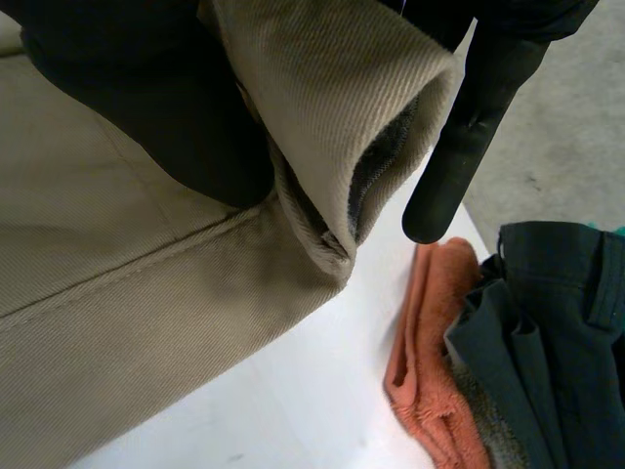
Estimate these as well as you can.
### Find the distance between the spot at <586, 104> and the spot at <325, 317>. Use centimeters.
52 centimeters.

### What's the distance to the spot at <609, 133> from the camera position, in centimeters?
53 centimeters.

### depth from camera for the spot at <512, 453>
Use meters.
0.24 meters.

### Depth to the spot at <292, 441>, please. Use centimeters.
20 centimeters.

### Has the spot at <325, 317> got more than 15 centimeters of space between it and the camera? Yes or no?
Yes.

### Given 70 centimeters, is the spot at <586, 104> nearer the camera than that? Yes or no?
Yes.

